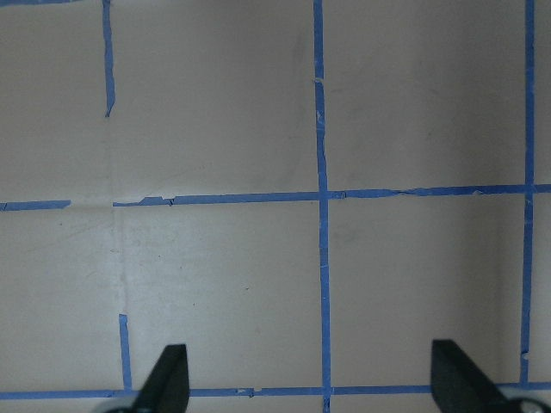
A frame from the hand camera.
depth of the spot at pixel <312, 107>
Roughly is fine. 46 centimetres.
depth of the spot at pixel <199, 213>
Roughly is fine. 48 centimetres.
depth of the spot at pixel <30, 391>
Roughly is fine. 50 centimetres.
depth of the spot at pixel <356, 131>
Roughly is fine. 47 centimetres.
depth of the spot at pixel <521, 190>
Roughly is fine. 46 centimetres.
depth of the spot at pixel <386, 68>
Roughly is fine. 46 centimetres.
